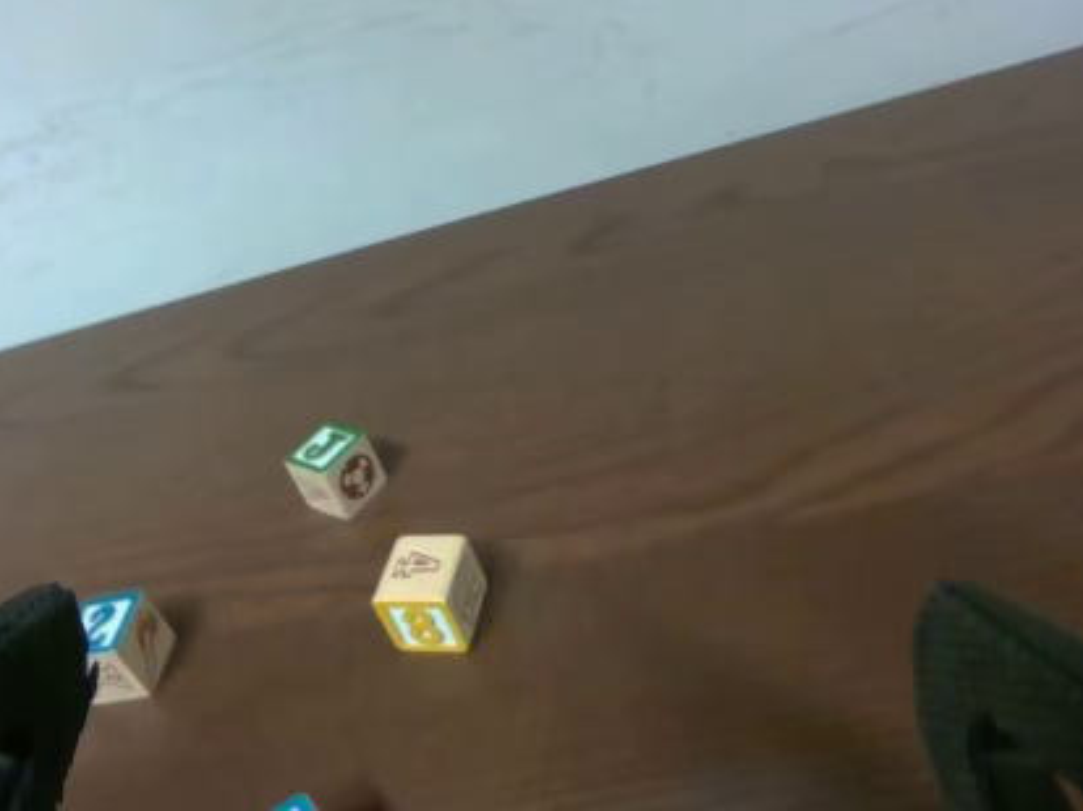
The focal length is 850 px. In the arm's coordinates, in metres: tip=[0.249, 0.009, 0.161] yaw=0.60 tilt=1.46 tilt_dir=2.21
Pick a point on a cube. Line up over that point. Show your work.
Cube: at (333, 469)
Spot straight below the gripper: below the image
Gap right in the image ≈ -0.121 m
Gap up in the image ≈ 0.229 m
Image right, in the arm's axes = (cos(yaw), sin(yaw)) = (cos(0.60), sin(0.60)) = (0.825, 0.565)
Image up, in the arm's axes = (-sin(yaw), cos(yaw)) = (-0.565, 0.825)
Move = gap right * image right + gap up * image up = -0.121 * (0.825, 0.565) + 0.229 * (-0.565, 0.825) = (-0.229, 0.121) m
New position = tip + move = (0.249, 0.009) + (-0.229, 0.121) = (0.020, 0.130) m
Distance to move = sqrt((-0.229)^2 + 0.121^2) = 0.259 m
Lined up already (within 0.02 m)? 0.259 >= 0.02, so no
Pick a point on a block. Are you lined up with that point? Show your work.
Block: at (432, 587)
Spot straight below the gripper: below the image
Gap right in the image ≈ -0.069 m
Gap up in the image ≈ 0.148 m
Image right, in the arm's axes = (cos(yaw), sin(yaw)) = (cos(0.60), sin(0.60)) = (0.825, 0.565)
Image up, in the arm's axes = (-sin(yaw), cos(yaw)) = (-0.565, 0.825)
Move = gap right * image right + gap up * image up = -0.069 * (0.825, 0.565) + 0.148 * (-0.565, 0.825) = (-0.141, 0.083) m
New position = tip + move = (0.249, 0.009) + (-0.141, 0.083) = (0.108, 0.092) m
Distance to move = sqrt((-0.141)^2 + 0.083^2) = 0.164 m
Lined up (within 0.02 m)? 0.164 >= 0.02, so no
